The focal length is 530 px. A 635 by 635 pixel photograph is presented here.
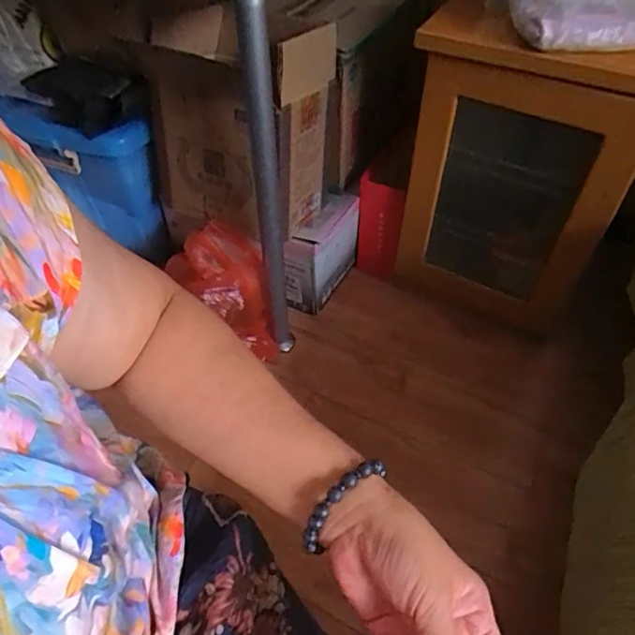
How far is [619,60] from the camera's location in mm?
673

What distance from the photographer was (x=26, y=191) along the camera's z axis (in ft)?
0.771

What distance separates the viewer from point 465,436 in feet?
3.208

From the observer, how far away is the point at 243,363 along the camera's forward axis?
1.220ft

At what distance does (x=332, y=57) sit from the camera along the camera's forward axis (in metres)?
0.961

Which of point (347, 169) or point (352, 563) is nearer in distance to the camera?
point (352, 563)

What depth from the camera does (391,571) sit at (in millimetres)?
295

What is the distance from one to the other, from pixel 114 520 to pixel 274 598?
140 millimetres

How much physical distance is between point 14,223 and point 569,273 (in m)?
0.934

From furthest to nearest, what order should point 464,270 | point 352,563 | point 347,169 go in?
point 347,169 > point 464,270 > point 352,563

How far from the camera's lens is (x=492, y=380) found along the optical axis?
102.3 cm

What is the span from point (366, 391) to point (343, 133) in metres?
0.545

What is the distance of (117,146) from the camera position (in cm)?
108.2

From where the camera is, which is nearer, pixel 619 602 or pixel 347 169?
pixel 619 602

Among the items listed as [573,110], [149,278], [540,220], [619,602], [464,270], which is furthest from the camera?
[464,270]

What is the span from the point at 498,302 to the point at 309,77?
573 mm

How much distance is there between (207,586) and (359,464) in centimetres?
13.2

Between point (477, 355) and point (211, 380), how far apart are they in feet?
2.626

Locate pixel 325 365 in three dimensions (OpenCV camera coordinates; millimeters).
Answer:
(16, 99, 1087)

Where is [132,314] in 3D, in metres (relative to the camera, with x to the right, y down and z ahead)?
(-0.118, -0.002, 0.338)

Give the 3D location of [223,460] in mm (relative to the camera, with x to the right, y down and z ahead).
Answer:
(-63, 96, 354)

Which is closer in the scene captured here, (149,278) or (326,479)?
(326,479)

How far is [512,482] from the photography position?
0.911 meters
